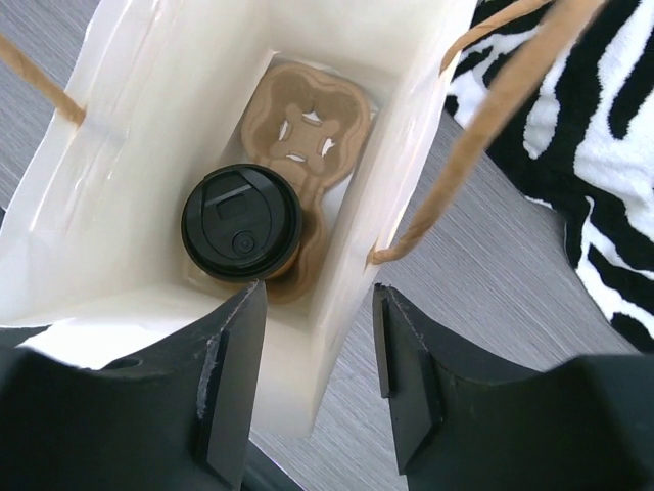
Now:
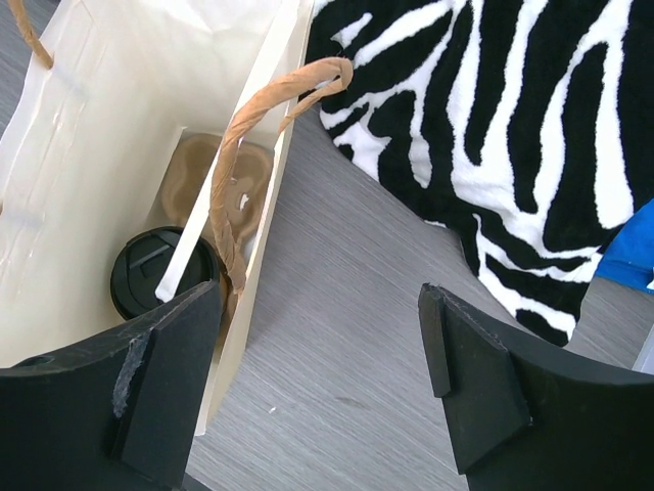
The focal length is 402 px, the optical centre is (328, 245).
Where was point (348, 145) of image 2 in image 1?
[454, 97]
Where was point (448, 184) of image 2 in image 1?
[568, 158]
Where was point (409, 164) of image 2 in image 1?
[522, 128]
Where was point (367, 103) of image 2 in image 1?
[490, 48]
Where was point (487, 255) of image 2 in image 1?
[592, 246]
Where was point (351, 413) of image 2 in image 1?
hidden
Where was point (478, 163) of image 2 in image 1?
[621, 136]
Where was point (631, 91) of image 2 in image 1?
out of view
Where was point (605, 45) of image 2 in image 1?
out of view
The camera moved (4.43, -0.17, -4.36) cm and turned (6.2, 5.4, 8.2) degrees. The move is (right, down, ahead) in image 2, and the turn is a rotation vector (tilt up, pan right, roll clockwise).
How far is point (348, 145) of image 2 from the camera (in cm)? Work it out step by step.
Match in image 1: (454, 97)
Lens distortion: small
With the camera's turn undone = (454, 97) rotated by (-6.2, -5.4, -8.2) degrees = (392, 134)
Disparity in x = 392 - 348 = 44 px
Pixels from centre = 392 - 328 = 64 px
Depth = (focal length · move right - pixels from centre · move ahead) / disparity = (402 · 4.43 - 64 · (-4.36)) / 44 = (1780.86 - (-279.04)) / 44 = 2059.9 / 44 = 46.8 cm
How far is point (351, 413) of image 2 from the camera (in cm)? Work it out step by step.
Match in image 1: hidden, so can't triangulate
Depth by eye ≈ 43.7 cm
